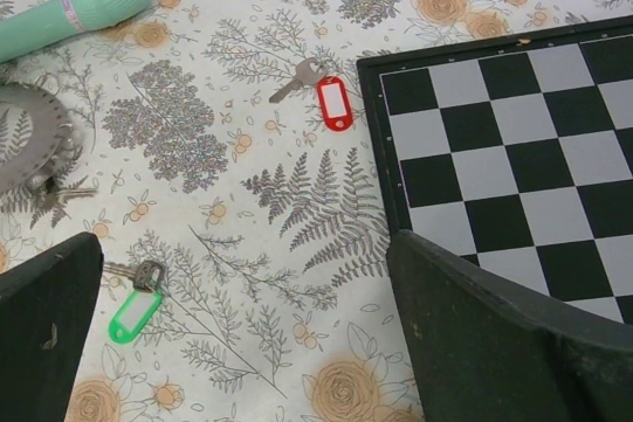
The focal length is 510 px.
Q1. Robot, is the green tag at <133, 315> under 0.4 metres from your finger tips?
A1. Yes.

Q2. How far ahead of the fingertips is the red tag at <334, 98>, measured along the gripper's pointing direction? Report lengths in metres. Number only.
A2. 0.224

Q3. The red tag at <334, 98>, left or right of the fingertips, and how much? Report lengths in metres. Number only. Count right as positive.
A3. +0.069

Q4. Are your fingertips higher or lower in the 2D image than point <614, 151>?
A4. Lower.

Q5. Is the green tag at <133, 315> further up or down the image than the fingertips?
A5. Down.

